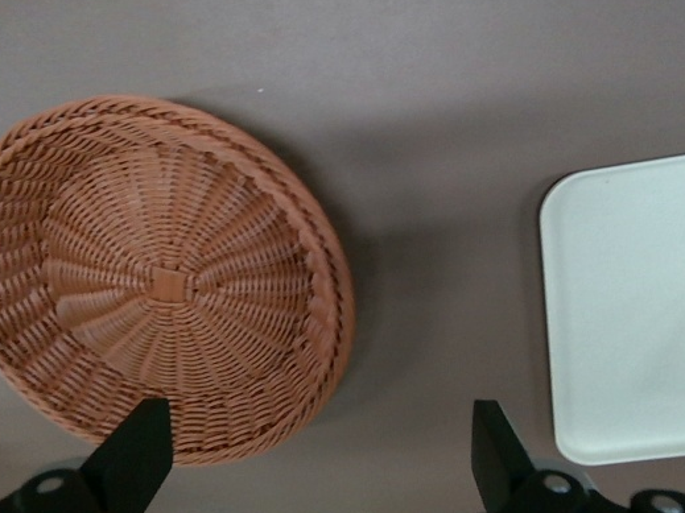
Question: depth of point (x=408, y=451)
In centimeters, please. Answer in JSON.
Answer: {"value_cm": 47.0}

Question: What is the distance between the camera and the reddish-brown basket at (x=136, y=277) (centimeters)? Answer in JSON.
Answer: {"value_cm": 41.5}

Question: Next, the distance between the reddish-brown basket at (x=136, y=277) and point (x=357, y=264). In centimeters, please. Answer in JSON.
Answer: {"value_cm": 17.6}

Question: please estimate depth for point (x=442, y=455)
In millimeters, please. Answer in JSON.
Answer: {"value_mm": 467}

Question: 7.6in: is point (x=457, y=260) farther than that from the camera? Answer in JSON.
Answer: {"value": true}

